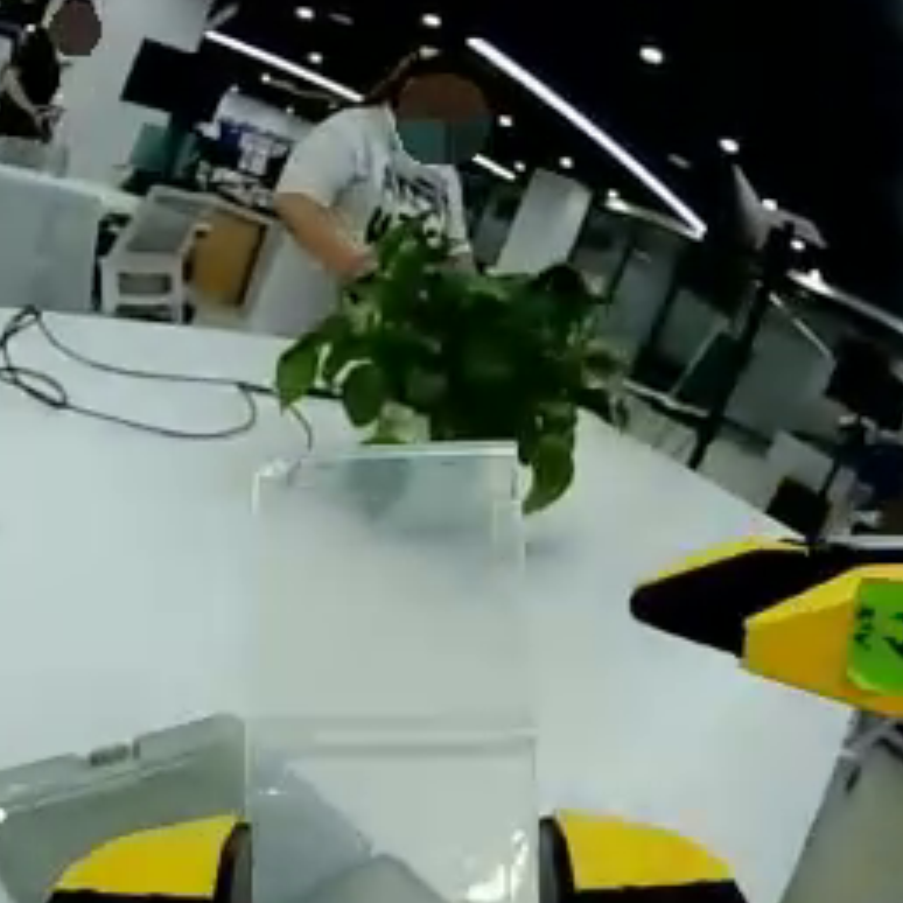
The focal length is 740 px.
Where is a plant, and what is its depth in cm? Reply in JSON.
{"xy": [435, 351], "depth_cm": 67.2}
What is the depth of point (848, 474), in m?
3.971
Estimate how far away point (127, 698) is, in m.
0.397
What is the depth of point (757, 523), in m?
1.507
